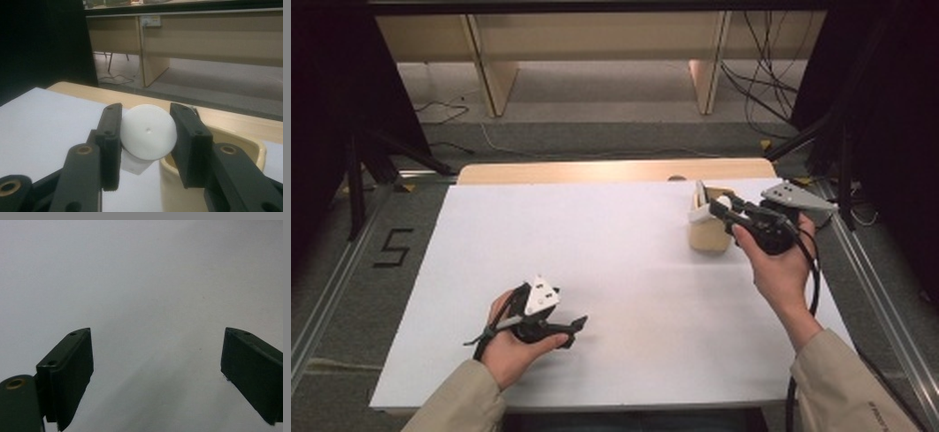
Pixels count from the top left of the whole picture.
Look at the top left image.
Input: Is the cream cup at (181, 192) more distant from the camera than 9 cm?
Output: Yes
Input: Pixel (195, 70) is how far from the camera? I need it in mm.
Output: I'd estimate 2184 mm.
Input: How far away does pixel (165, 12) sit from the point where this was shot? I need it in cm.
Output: I'd estimate 139.9 cm.
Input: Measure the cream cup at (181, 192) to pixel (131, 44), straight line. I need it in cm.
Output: They're about 167.0 cm apart.
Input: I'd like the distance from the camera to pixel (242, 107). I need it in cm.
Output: Maybe 153.7 cm.
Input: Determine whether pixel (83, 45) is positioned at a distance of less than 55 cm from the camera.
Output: No
